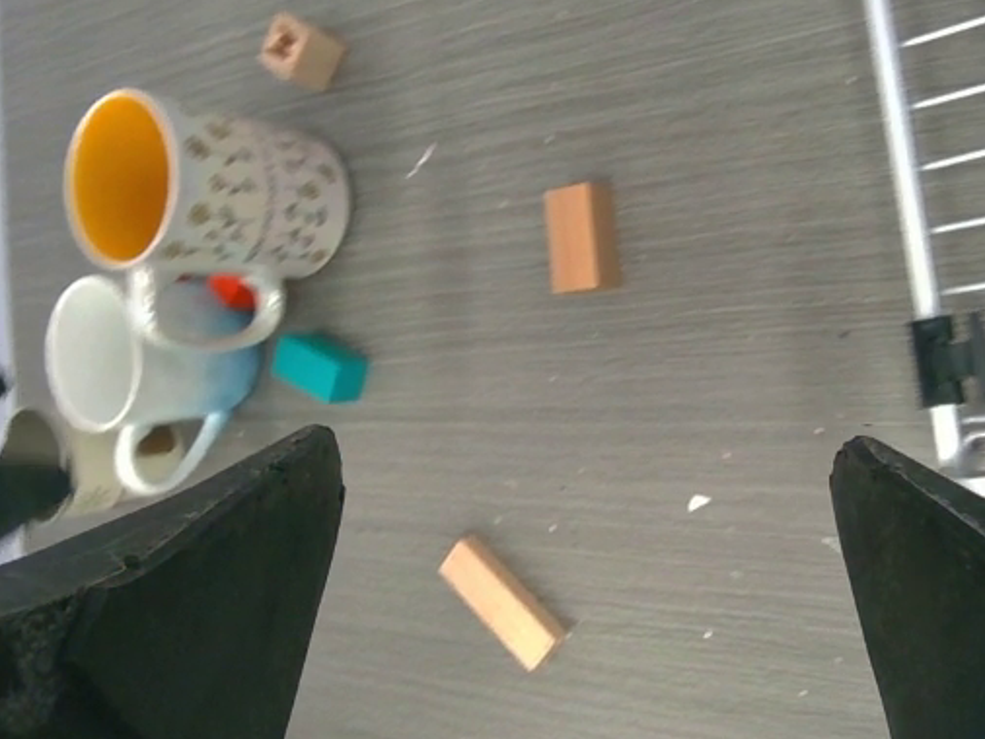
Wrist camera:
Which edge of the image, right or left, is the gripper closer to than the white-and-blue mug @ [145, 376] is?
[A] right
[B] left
[A] right
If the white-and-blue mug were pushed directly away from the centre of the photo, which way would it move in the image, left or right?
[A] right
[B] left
[B] left
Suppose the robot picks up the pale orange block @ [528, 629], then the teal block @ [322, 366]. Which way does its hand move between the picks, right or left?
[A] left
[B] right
[A] left
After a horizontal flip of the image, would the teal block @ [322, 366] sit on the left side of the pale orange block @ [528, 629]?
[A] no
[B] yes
[A] no
